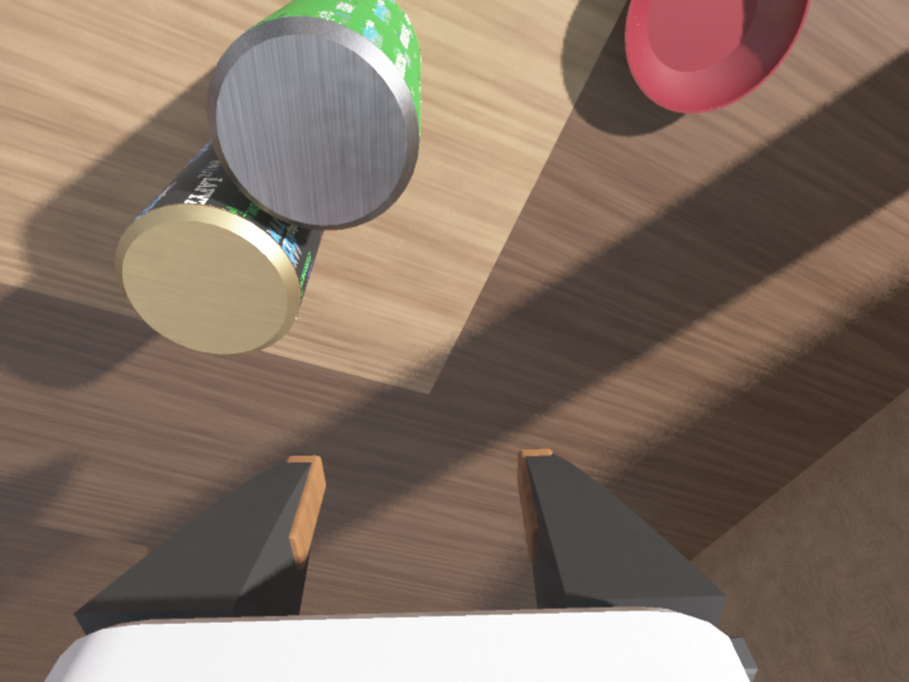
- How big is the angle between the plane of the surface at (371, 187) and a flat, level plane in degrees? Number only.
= 0
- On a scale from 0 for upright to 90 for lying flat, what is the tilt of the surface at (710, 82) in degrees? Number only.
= 45
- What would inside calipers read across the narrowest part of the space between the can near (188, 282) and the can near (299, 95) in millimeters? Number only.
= 7
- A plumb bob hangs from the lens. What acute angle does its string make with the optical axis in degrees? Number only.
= 38
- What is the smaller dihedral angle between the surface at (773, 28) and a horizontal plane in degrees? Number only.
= 47
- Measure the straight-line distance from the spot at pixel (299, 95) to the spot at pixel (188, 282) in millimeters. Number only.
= 81
